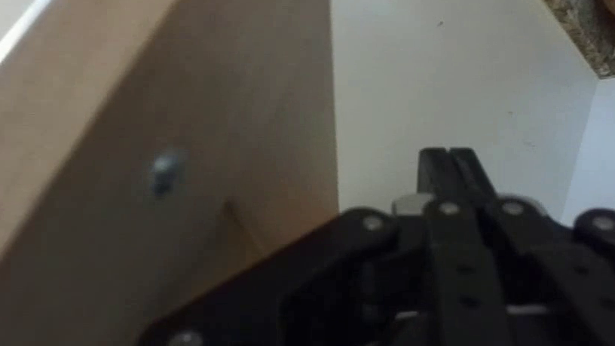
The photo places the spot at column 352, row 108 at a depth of 46.7cm.
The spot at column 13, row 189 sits 6.7cm from the camera.
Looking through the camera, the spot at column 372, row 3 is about 48.5cm away.
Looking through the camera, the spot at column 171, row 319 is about 9.4cm away.
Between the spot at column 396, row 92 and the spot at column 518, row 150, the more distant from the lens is the spot at column 518, row 150.
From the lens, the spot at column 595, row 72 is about 70.7cm away.
